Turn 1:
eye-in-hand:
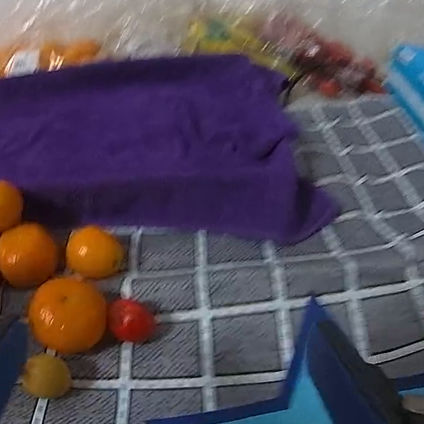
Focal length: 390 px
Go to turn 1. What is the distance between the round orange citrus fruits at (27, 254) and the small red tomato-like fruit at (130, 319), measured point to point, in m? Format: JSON {"estimate_m": 0.076}
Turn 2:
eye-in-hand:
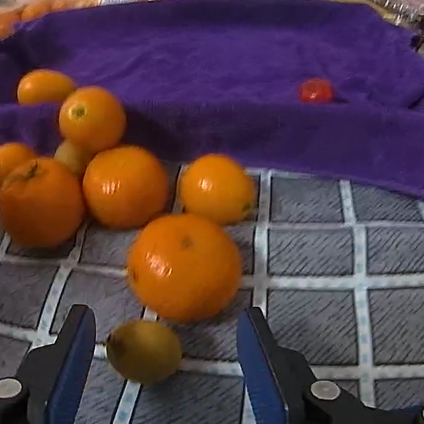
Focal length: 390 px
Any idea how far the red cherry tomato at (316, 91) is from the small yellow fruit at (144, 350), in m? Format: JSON {"estimate_m": 0.179}
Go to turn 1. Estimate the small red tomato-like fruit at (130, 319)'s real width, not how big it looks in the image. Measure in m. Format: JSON {"estimate_m": 0.027}
